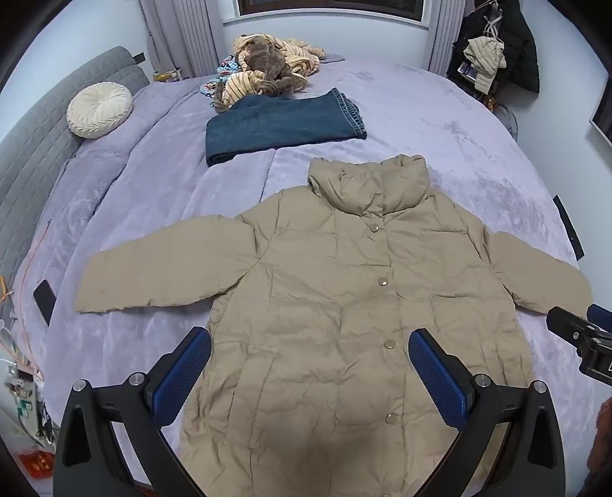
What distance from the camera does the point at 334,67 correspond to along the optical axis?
2.877ft

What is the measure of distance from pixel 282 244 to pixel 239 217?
0.113m

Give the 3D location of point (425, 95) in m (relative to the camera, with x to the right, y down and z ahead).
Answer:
(0.500, -0.712, 0.733)

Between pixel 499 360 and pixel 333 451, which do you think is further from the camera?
pixel 499 360

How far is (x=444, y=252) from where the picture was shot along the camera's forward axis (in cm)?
36.3

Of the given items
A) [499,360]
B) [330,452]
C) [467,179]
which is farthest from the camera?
[467,179]

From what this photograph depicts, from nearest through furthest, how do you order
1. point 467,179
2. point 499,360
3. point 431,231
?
point 499,360
point 431,231
point 467,179

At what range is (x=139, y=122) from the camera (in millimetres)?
739

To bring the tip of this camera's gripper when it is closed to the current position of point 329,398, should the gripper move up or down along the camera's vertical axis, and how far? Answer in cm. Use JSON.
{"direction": "down", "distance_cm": 13.6}

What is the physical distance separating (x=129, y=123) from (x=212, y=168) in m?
0.751

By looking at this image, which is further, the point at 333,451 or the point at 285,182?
the point at 285,182

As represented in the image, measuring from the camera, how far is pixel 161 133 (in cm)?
60.1

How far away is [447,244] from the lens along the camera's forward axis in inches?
14.41

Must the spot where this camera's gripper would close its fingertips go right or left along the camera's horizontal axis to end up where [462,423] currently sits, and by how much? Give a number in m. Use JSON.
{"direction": "right", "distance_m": 0.050}

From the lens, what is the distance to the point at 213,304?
348mm

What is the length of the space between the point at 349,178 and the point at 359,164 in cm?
8.4

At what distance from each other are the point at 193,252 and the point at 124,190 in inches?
15.29

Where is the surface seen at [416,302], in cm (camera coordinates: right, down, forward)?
(16.2, 6.0, 32.6)

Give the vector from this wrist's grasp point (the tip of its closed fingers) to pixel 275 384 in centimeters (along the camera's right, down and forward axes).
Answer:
(-4.2, 12.4, 14.8)

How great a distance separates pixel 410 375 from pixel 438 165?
19.43 inches

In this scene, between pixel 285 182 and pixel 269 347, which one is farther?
pixel 285 182

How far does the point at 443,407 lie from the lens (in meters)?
0.064

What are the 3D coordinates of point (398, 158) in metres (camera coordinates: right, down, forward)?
(0.188, -0.218, 0.436)

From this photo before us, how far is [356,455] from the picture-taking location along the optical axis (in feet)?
0.722

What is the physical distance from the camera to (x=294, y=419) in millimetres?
254

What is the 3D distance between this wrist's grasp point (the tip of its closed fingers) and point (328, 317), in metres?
0.199

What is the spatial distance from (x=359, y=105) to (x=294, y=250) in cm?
62.0
